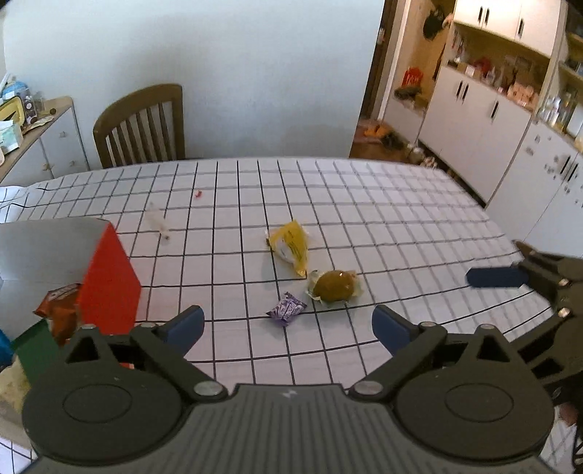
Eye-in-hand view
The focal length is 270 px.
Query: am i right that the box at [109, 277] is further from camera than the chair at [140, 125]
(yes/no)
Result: no
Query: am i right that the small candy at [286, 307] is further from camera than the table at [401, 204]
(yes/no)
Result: no
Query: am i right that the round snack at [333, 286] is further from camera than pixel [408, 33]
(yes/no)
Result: no
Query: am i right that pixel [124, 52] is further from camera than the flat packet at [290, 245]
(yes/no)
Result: yes
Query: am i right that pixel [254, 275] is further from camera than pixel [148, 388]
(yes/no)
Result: yes
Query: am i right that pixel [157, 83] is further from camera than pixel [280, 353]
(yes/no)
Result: yes
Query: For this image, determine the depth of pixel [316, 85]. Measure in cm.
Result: That's 102.0 centimetres.
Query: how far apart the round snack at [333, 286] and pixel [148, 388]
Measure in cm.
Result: I get 26.1 centimetres.
